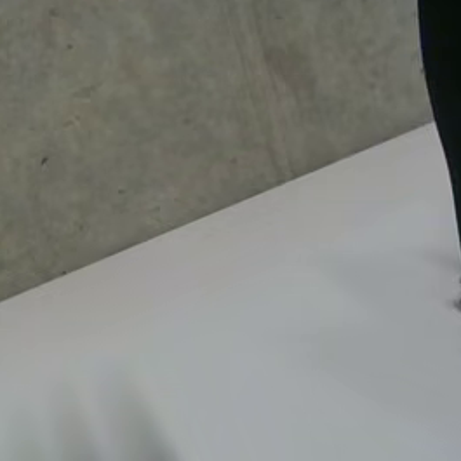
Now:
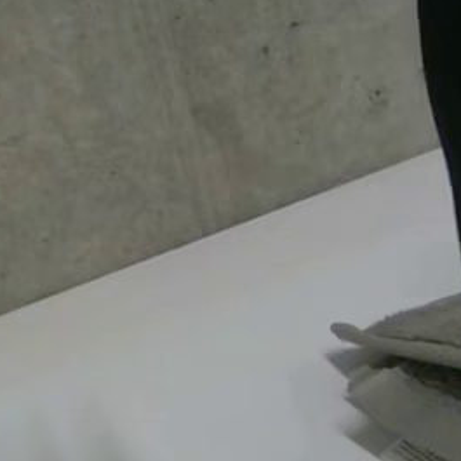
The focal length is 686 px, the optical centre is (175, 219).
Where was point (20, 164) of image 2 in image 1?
[94, 115]
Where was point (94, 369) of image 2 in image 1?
[192, 313]
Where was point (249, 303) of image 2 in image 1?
[343, 244]
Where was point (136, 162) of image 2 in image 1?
[210, 110]
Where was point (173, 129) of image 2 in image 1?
[245, 75]
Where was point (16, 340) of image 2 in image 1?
[102, 290]
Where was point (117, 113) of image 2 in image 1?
[189, 61]
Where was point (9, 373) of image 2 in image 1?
[102, 320]
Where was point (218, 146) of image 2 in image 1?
[291, 92]
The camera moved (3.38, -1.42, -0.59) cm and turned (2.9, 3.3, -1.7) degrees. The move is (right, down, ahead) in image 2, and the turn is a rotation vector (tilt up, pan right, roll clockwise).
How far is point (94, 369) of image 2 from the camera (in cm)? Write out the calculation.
In image 1: (192, 313)
Lens distortion: small
Without the rotation = (192, 313) rotated by (-2.9, -3.3, 1.7) degrees = (149, 349)
Parallax in x = 149 - 94 = 55 px
Pixels from centre = 149 - 175 = -26 px
Depth = (focal length × move right - pixels from centre × move ahead) / parallax = (686 × 3.38 - (-26) × (-0.59)) / 55 = (2318.68 - 15.34) / 55 = 2303.34 / 55 = 41.9 cm
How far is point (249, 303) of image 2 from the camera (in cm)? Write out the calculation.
In image 1: (343, 244)
Lens distortion: small
Without the rotation = (343, 244) rotated by (-2.9, -3.3, 1.7) degrees = (301, 283)
Parallax in x = 301 - 249 = 52 px
Pixels from centre = 301 - 175 = 126 px
Depth = (focal length × move right - pixels from centre × move ahead) / parallax = (686 × 3.38 - 126 × (-0.59)) / 52 = (2318.68 - (-74.34)) / 52 = 2393.02 / 52 = 46.0 cm
